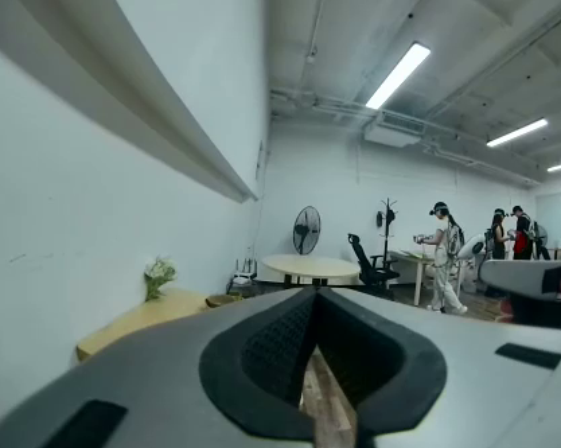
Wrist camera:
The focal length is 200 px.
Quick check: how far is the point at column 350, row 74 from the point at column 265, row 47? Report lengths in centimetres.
127.2
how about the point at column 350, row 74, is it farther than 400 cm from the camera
No
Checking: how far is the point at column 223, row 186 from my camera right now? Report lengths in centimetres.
180.1
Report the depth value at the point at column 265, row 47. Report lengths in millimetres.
1610
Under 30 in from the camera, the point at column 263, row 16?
No
